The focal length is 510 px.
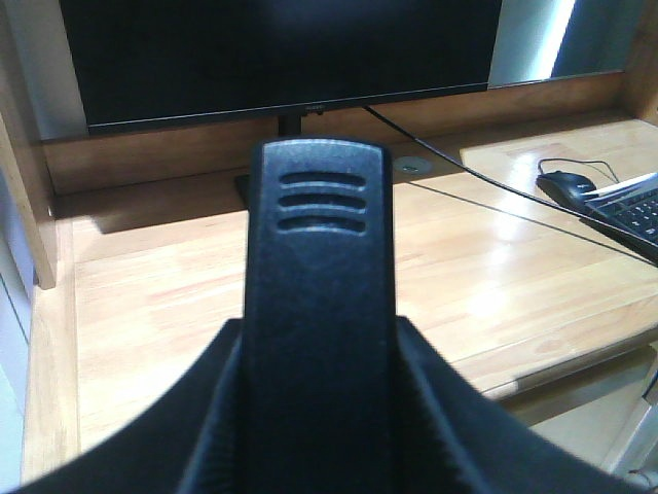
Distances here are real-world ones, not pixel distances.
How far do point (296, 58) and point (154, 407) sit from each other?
0.579 metres

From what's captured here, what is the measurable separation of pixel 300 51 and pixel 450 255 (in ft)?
1.046

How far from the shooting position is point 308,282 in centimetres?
10.1

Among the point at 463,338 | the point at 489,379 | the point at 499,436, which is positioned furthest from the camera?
the point at 463,338

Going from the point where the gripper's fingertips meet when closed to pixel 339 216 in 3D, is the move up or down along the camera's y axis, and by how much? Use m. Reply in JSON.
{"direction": "up", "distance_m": 0.032}

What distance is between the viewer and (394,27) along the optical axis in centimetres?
63.9

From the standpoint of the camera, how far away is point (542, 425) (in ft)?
1.848

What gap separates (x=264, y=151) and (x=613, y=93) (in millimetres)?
1239

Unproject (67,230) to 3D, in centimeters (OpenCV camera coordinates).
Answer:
(-33.4, 0.6, 68.5)

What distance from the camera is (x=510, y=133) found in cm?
100.7

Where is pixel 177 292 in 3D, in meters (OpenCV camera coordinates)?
(-0.160, 0.078, 0.586)

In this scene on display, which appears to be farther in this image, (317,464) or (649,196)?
(649,196)

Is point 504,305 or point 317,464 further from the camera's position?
point 504,305

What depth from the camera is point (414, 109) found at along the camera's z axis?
94.0 centimetres

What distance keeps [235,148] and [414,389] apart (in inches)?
30.69

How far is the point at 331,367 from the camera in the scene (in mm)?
89

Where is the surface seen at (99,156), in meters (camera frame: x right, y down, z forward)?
(-0.322, -0.102, 0.756)

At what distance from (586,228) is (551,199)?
0.275 feet

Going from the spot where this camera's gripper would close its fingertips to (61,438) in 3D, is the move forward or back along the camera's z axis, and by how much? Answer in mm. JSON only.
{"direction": "forward", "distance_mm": 306}

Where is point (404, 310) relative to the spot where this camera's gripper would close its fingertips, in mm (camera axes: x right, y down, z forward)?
(100, 66, 450)

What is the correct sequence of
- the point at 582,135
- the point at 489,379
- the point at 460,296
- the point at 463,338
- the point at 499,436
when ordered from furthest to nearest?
the point at 582,135 > the point at 460,296 > the point at 463,338 > the point at 489,379 > the point at 499,436

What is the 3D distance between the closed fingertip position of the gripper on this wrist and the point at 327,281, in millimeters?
27

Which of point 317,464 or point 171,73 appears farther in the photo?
point 171,73

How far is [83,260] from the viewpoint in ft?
2.066

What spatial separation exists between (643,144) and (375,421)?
1.116m

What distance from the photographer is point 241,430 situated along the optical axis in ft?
0.251

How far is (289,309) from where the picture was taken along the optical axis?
9.7 centimetres
